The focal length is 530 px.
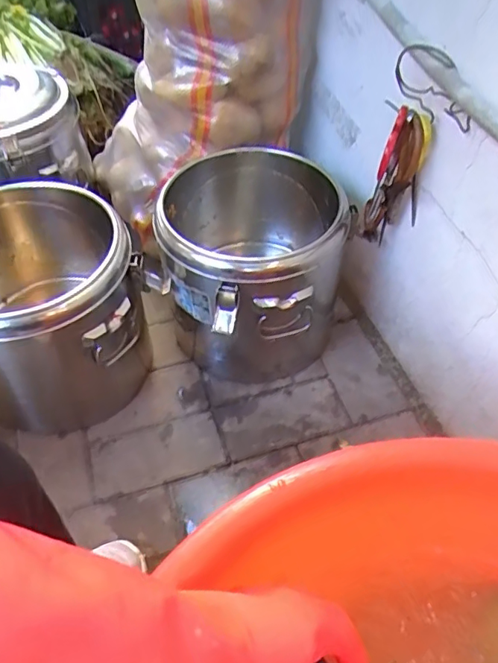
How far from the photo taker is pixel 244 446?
2.641 ft

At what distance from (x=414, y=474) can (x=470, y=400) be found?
0.321 meters

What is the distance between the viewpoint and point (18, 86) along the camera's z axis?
1.025 metres

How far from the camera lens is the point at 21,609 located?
0.238 m

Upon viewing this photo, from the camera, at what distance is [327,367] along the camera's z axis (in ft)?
2.930

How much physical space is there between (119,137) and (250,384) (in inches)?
20.52

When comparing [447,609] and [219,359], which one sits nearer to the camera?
[447,609]

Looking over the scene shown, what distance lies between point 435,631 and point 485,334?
1.172ft

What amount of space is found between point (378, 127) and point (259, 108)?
203 millimetres

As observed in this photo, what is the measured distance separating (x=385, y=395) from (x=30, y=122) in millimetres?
734

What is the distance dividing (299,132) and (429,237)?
1.176 ft

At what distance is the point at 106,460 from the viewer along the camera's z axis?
796 millimetres

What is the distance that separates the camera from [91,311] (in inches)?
26.46

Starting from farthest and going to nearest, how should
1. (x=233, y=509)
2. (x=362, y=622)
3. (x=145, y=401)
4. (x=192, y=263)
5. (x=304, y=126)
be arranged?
(x=304, y=126), (x=145, y=401), (x=192, y=263), (x=362, y=622), (x=233, y=509)

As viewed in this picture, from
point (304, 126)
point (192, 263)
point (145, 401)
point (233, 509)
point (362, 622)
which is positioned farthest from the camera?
point (304, 126)

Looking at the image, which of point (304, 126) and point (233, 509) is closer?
point (233, 509)

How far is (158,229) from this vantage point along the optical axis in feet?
2.613

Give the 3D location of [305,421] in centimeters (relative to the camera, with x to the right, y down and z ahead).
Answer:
(8.9, 14.1, 83.8)

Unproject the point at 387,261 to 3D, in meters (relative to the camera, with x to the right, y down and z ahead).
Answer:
(0.223, -0.113, 0.858)

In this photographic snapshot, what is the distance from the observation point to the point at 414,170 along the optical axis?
0.707 m

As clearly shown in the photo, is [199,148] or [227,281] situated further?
[199,148]

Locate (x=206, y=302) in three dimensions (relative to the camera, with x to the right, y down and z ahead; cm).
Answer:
(-6.1, -4.1, 75.9)

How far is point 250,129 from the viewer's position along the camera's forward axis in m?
0.918
